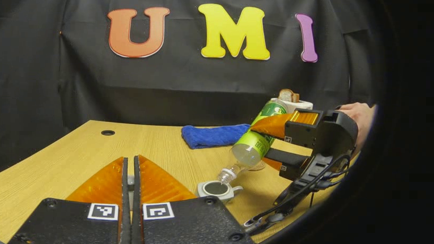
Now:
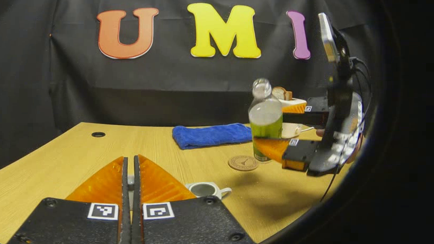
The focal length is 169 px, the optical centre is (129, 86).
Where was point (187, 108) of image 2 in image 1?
[196, 108]
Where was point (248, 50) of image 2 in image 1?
[257, 51]
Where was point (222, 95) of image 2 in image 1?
[231, 96]
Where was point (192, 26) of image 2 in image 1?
[203, 26]
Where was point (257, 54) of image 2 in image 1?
[266, 56]
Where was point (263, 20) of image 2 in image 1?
[272, 22]
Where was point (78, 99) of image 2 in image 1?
[87, 98]
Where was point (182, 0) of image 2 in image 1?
[192, 1]
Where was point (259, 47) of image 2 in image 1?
[268, 49]
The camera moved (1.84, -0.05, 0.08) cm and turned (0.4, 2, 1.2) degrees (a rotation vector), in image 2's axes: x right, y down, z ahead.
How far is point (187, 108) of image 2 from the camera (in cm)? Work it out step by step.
Match in image 1: (196, 108)
Lens distortion: too large to triangulate
Depth ~ 71.1 cm
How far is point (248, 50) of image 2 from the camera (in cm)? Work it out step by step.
Match in image 1: (257, 51)
Lens distortion: too large to triangulate
Depth ~ 61.8 cm
